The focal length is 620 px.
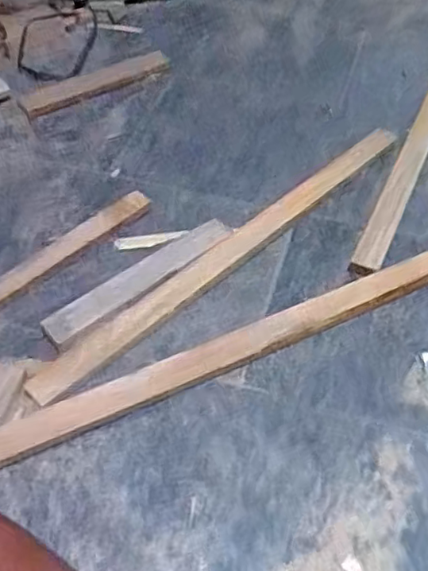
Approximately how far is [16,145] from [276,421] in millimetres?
629

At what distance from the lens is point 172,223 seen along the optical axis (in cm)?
86.6

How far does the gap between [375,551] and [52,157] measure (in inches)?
28.44

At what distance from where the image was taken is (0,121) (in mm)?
1040

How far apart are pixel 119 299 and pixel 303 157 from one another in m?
0.399

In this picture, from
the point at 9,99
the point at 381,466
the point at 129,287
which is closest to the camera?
the point at 381,466

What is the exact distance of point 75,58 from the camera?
1.239m

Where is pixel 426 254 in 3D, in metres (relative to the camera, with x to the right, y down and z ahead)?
(0.273, -0.041, 0.790)

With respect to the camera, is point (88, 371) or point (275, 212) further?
point (275, 212)

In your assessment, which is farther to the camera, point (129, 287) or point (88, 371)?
point (129, 287)

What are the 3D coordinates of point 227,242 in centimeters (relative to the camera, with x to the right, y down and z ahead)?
(1.8, -5.7, 81.7)

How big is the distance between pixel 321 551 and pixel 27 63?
108.4 cm

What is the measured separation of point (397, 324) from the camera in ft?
2.431

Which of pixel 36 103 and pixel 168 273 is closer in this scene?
pixel 168 273

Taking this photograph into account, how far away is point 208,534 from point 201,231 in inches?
15.68

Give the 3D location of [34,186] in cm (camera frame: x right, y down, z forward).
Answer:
(-27.3, -15.1, 93.4)

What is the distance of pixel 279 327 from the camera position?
727mm

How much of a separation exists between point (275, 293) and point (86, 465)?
309 mm

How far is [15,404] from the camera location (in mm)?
672

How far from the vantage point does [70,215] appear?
88.8 cm

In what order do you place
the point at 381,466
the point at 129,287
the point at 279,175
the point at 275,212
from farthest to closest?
the point at 279,175 → the point at 275,212 → the point at 129,287 → the point at 381,466

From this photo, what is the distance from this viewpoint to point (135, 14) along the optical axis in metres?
1.296

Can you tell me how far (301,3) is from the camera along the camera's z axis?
4.357 ft
